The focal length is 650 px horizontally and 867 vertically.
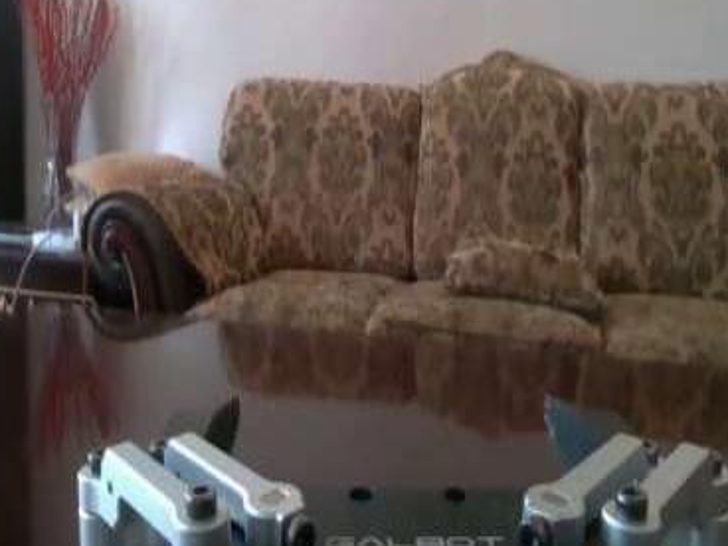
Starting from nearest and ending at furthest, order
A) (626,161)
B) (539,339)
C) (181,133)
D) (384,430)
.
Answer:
(384,430) < (539,339) < (626,161) < (181,133)

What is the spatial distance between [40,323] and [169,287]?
557 millimetres

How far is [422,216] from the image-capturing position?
217.3 centimetres

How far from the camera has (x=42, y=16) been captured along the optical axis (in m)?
2.581

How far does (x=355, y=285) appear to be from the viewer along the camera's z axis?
1.928m

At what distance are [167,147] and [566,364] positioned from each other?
211.8 cm

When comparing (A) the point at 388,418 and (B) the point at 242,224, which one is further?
(B) the point at 242,224

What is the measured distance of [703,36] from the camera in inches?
87.08

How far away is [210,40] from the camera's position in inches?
105.09

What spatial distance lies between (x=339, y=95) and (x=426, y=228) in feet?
1.577

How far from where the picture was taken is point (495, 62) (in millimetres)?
2252

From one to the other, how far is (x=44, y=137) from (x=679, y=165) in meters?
2.629

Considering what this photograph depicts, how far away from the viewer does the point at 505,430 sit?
889 millimetres

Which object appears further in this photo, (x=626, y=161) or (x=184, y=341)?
(x=626, y=161)

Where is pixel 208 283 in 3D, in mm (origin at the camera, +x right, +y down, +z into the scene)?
(-443, 20, 1837)

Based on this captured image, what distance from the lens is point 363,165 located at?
2226mm

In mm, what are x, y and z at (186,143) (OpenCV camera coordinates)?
(-766, -423, 2744)

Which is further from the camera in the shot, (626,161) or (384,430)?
(626,161)

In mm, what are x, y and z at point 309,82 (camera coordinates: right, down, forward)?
(-201, -528, 2325)

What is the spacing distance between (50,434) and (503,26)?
2013 millimetres

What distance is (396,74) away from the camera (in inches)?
98.15

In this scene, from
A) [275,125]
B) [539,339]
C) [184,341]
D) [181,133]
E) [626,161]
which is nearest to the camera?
[184,341]

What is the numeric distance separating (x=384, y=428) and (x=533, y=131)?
4.683ft
